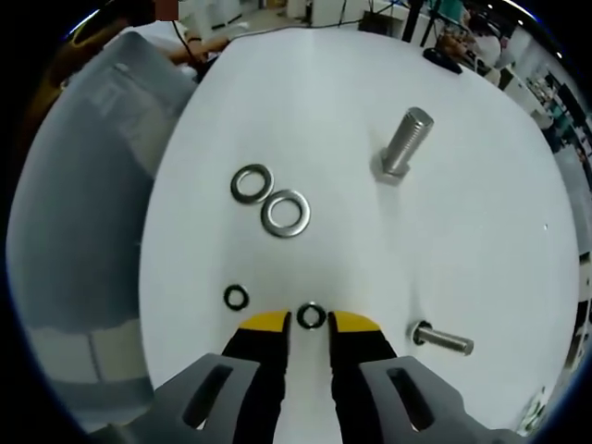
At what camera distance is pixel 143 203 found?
0.152 m

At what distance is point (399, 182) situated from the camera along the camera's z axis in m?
0.145

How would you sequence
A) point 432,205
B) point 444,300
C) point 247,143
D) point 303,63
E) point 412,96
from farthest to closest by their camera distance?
point 303,63
point 412,96
point 247,143
point 432,205
point 444,300

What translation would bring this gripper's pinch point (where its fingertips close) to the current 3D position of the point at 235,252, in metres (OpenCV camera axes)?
(-0.051, -0.043, 0.006)

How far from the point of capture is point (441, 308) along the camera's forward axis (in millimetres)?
115

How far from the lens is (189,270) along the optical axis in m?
0.128

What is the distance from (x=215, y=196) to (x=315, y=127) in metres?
0.106

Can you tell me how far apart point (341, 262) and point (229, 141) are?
14.2 cm

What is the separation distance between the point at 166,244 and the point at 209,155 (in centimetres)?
8.8

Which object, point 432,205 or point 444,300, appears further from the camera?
point 432,205

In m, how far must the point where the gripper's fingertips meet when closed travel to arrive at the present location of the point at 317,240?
0.053

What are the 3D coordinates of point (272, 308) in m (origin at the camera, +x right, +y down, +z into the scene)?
(-0.020, 0.054, 0.120)

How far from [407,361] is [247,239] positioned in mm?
121

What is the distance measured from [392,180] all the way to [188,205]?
0.557 ft

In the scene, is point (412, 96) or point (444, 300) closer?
point (444, 300)

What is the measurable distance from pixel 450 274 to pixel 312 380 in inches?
5.19

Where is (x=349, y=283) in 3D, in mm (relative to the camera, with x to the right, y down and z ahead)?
(31, 38, 124)

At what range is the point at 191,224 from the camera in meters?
0.138

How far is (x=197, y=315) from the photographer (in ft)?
0.387

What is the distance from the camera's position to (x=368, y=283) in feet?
0.405

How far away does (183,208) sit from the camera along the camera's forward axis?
0.143 metres

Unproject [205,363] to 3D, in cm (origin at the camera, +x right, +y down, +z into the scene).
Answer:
(-3.6, 5.1, 5.2)

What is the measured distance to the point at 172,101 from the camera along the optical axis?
0.182 meters

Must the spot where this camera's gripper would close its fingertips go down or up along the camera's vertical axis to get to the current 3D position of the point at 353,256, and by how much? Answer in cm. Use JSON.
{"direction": "up", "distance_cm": 4.1}

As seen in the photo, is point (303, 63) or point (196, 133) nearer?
point (196, 133)

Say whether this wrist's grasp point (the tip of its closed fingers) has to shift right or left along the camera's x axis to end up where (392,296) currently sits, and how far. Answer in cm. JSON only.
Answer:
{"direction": "right", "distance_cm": 5.8}

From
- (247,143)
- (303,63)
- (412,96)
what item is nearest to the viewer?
(247,143)
